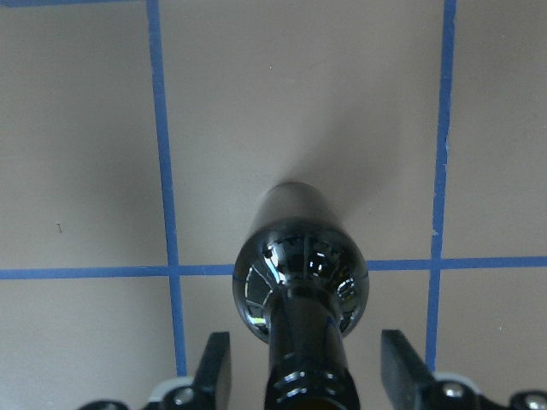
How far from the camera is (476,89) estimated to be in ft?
1.084

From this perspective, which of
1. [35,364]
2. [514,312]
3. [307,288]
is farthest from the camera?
[35,364]

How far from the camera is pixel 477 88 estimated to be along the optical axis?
1.083 ft

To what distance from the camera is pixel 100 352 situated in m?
0.388

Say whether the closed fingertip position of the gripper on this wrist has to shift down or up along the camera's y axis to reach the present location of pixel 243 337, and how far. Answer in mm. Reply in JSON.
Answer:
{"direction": "down", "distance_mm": 71}

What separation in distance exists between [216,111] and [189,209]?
0.299ft

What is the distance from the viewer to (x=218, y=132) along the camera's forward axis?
1.126 ft

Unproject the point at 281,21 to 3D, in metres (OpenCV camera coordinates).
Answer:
(0.002, -0.149, 0.324)

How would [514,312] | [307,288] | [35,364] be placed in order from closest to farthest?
[307,288], [514,312], [35,364]

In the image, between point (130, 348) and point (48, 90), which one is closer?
point (48, 90)

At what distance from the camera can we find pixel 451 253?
0.359 meters

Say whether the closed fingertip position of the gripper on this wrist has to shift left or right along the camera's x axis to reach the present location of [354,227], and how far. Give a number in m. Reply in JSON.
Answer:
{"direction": "right", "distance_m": 0.057}

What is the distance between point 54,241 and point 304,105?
261 millimetres

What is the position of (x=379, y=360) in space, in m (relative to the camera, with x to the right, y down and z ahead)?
(0.097, 0.154, 0.382)

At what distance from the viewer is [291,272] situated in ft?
0.588

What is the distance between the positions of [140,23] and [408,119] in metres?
0.239

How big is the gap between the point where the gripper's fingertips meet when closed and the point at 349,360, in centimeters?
24.8

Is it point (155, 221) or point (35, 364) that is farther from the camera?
point (35, 364)

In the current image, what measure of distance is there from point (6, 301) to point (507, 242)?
0.475m

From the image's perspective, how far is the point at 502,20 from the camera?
0.319 metres

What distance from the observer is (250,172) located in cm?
34.9

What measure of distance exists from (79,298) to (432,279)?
33.4cm

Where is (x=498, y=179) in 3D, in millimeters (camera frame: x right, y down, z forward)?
(192, -20, 345)

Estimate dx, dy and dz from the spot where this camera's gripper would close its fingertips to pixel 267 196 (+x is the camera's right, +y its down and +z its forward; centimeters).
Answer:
(-2.1, -6.6, 18.2)

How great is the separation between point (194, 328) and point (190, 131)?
18.7 centimetres

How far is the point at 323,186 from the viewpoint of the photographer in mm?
349

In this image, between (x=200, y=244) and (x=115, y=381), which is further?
(x=115, y=381)
